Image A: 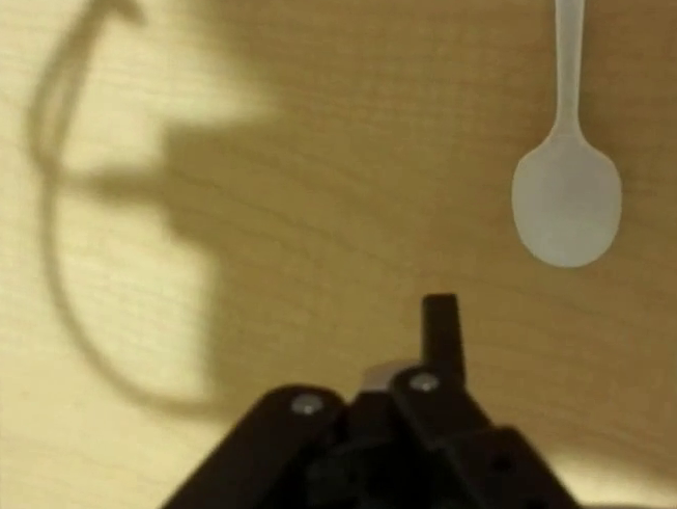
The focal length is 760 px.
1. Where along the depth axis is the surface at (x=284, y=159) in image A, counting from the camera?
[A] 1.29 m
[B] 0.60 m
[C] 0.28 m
C
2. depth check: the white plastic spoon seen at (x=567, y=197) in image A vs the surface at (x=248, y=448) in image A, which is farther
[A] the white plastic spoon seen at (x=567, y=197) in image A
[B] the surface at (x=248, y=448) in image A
A
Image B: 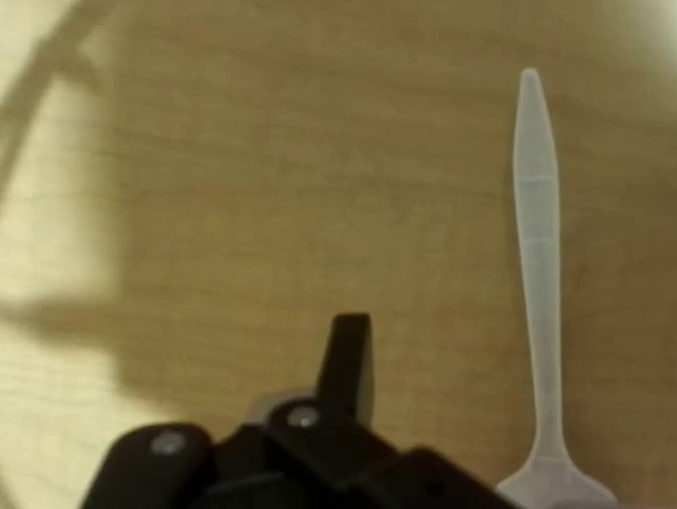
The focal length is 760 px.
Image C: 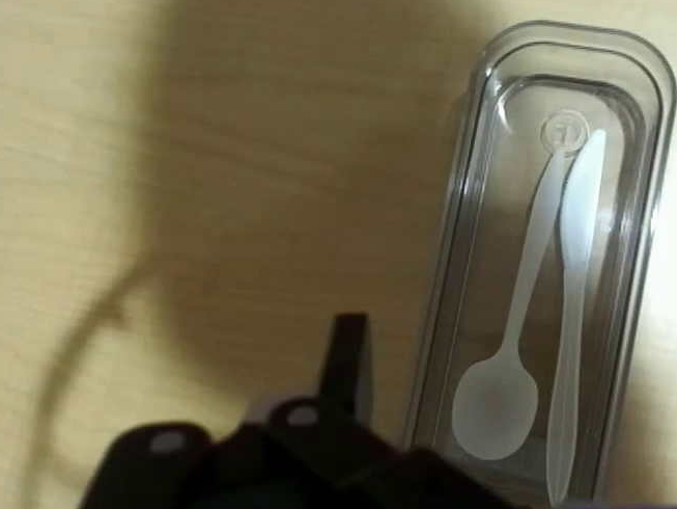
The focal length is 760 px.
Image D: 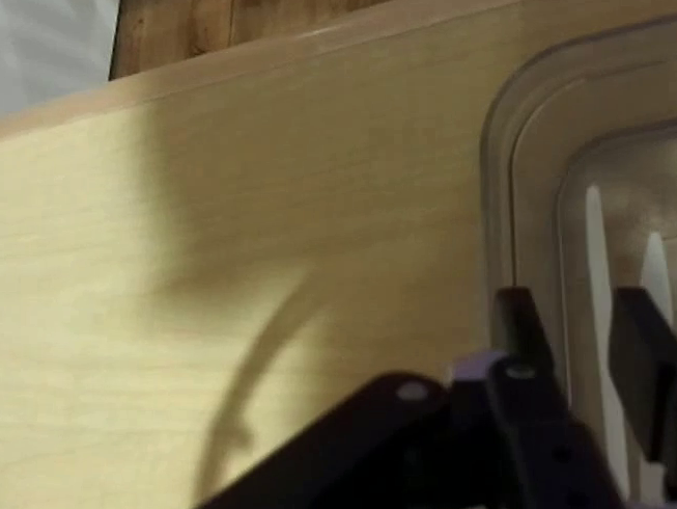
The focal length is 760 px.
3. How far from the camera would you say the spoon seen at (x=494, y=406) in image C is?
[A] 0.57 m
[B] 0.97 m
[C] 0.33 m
C
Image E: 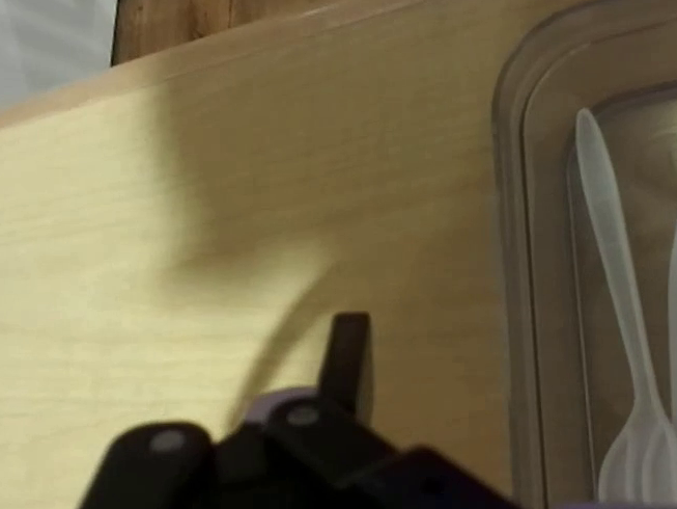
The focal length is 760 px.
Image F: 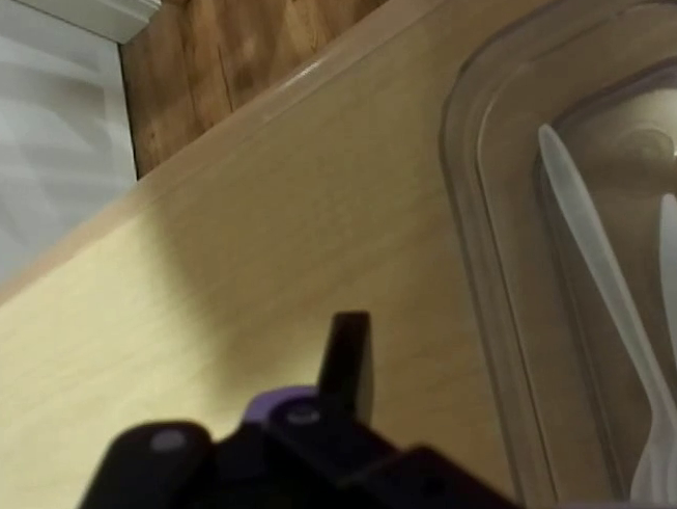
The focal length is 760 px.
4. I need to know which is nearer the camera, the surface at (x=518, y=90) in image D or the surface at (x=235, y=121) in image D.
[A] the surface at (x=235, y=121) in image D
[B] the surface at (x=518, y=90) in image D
B
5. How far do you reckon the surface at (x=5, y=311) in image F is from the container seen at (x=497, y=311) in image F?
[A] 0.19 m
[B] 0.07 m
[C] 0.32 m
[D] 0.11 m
C
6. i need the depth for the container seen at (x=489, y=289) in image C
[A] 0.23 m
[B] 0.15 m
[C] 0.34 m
C
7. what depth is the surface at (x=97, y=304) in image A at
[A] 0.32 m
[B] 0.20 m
A
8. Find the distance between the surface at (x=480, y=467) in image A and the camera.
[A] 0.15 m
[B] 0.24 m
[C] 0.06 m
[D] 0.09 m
D
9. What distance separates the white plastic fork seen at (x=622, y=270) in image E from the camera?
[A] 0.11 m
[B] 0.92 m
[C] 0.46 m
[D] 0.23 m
D
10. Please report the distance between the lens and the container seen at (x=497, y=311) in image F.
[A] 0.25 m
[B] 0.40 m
A
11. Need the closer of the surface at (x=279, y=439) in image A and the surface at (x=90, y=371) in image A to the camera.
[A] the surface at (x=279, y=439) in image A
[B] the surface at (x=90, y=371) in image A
A
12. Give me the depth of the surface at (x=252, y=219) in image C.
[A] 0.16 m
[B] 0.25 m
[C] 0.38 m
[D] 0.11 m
C
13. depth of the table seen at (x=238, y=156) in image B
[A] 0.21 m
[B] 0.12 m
A
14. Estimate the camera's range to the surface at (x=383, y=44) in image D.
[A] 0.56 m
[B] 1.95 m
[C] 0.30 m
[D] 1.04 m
C
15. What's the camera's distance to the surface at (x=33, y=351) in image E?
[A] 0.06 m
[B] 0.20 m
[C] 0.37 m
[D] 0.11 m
C
